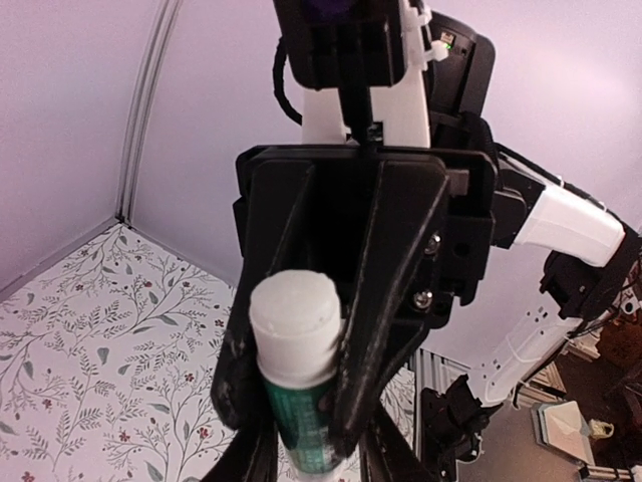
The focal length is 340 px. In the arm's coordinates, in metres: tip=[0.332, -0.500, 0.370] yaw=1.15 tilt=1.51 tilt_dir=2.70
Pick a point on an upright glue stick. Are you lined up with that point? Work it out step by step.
Upright glue stick: pixel (293, 331)
Spot straight below the gripper: (319, 409)
Offset right in the picture ~ -0.023 m
Offset up in the picture ~ -0.015 m, ignoring height (the point only appears above the landing spot because of the viewpoint)
Picture right, in the arm's axes = (cos(yaw), sin(yaw)) = (cos(1.15), sin(1.15)) = (0.408, 0.913)
Picture up, in the arm's axes = (-sin(yaw), cos(yaw)) = (-0.913, 0.408)
Move = offset right * picture right + offset up * picture up = -0.023 * (0.408, 0.913) + (-0.015) * (-0.913, 0.408) = (0.004, -0.027) m
New position = tip + move = (0.332, -0.500) + (0.004, -0.027) = (0.336, -0.527) m
Distance to move = sqrt(0.004**2 + (-0.027)**2) = 0.027 m
Lined up (within 0.02 m)? 0.027 >= 0.02, so no
